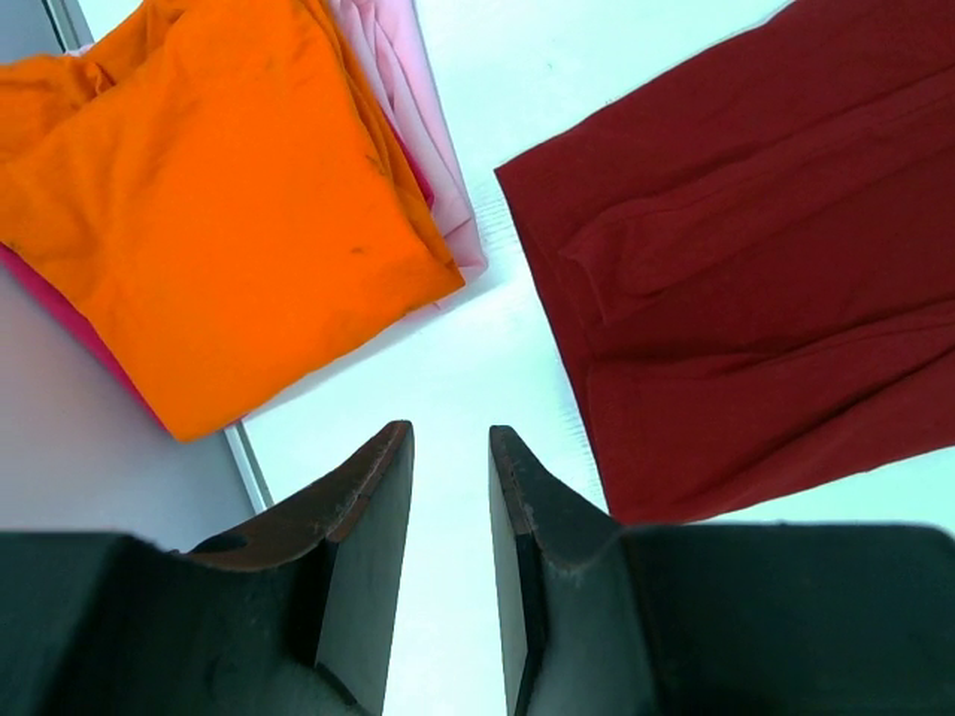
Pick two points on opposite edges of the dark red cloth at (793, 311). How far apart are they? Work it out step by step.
Actual size ≈ 22.1 cm
Opposite edges: (713, 48), (843, 474)
Size in the image = √((843 - 713)² + (474 - 48)²) = 445 px
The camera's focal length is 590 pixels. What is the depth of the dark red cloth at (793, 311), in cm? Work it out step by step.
Depth = focal length · actual size / size in the image = 590 · 22.1 / 445 = 29.3 cm
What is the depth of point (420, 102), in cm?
32.0
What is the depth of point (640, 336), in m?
0.314
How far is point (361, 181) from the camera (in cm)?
26.2
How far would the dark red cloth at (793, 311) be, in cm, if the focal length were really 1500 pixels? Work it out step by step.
Depth = focal length · actual size / size in the image = 1500 · 22.1 / 445 = 74.5 cm
